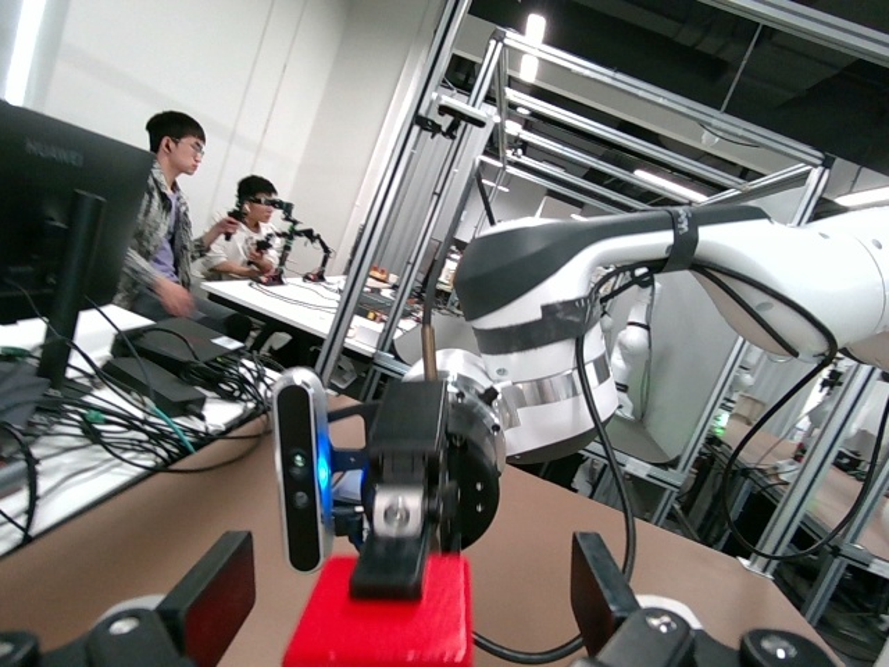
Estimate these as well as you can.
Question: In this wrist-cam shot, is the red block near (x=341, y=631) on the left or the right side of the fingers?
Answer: My answer: left.

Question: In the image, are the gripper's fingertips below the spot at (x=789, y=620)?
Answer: No.

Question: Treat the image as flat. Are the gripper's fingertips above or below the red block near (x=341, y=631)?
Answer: The gripper's fingertips appear above the red block near (x=341, y=631) in the image.

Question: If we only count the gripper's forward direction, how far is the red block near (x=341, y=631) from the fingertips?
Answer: It's 0.012 m.

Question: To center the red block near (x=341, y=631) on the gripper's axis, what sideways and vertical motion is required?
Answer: It's 0.026 m left and 0.037 m down in the gripper's frame.

